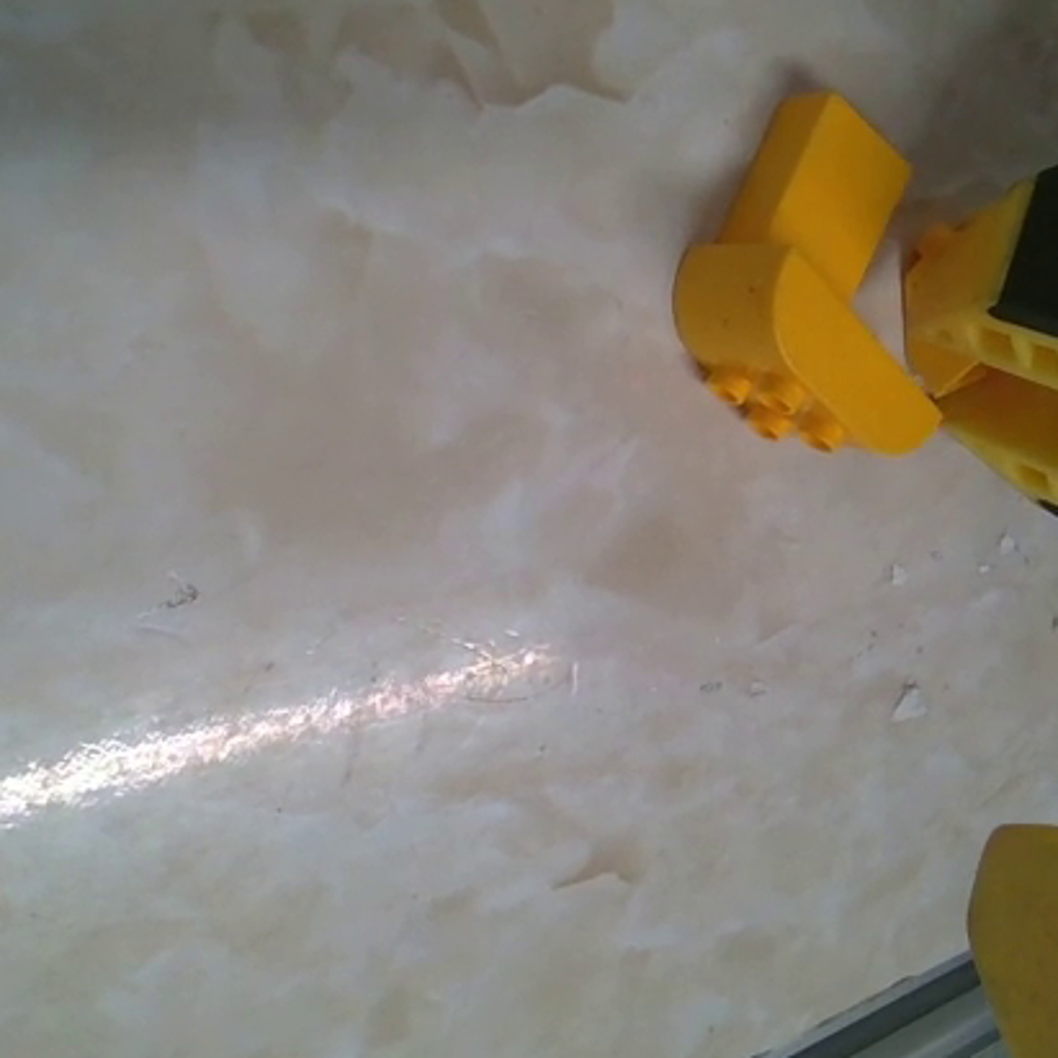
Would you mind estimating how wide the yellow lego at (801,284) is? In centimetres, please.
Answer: 3.3cm.
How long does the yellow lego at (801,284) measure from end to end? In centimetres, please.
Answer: 5.9cm.
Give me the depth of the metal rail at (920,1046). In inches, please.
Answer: 13.5in.
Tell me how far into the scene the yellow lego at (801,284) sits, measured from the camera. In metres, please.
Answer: 0.202m.
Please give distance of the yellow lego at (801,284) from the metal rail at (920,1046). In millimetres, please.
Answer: 282mm.
